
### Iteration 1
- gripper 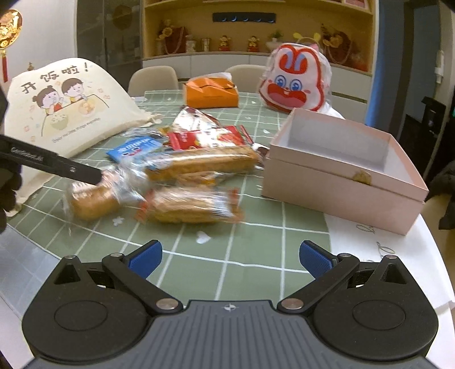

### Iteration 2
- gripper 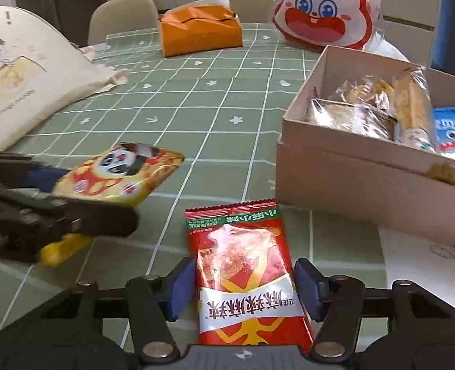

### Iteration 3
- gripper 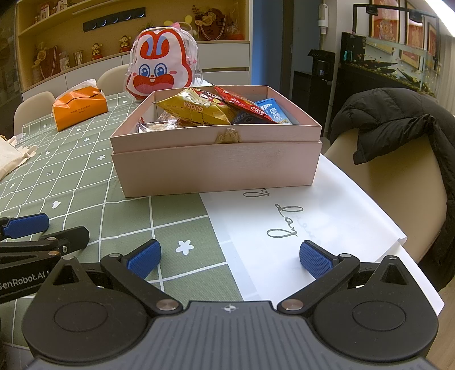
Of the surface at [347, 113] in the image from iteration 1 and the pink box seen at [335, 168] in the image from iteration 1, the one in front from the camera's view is the pink box seen at [335, 168] in the image from iteration 1.
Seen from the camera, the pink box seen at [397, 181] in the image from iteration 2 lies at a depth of 16 cm.
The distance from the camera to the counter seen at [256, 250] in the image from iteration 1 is 19 cm.
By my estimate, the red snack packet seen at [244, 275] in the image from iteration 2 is 13 cm from the camera.
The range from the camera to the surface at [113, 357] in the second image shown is 5 cm.
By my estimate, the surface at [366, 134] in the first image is 32 cm from the camera.
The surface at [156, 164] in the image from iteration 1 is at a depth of 23 cm.
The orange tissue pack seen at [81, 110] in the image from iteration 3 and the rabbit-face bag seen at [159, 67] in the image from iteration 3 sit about 23 cm from each other.
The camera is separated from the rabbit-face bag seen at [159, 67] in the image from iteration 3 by 45 cm.
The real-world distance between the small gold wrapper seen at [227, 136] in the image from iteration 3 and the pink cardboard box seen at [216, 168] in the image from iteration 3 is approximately 3 cm.
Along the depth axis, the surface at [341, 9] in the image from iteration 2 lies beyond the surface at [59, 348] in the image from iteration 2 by 36 cm.
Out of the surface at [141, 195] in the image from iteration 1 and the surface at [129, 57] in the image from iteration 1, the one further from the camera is the surface at [129, 57] in the image from iteration 1.
